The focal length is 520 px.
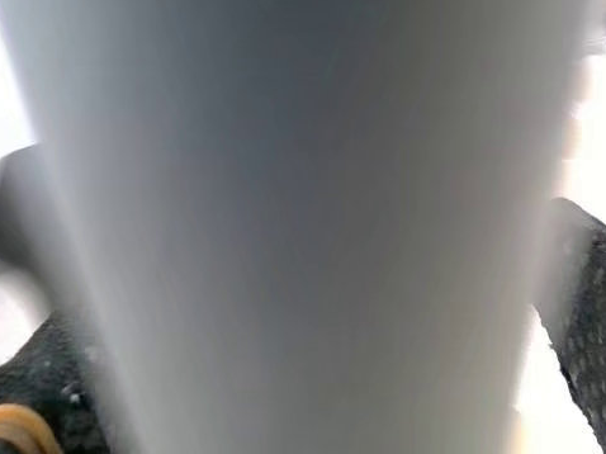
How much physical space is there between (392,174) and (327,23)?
1.6 cm

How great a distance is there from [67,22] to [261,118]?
19 mm

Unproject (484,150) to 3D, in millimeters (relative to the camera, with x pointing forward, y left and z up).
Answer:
(53, -19, 8)

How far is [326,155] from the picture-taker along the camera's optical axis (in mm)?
48

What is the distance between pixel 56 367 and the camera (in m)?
0.064

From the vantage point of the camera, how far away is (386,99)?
4.7 cm

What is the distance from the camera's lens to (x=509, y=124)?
2.06 inches

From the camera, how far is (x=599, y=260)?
0.071m

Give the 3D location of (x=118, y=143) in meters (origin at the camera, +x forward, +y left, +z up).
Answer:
(0.049, 0.018, 0.008)

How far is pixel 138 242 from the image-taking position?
0.054 m

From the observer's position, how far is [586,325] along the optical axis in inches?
2.85

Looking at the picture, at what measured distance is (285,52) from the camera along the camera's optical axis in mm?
42

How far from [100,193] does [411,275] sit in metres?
0.034

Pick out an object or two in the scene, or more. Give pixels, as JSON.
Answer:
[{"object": "leg", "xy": [293, 174]}]

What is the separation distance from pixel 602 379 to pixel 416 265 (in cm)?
3.6
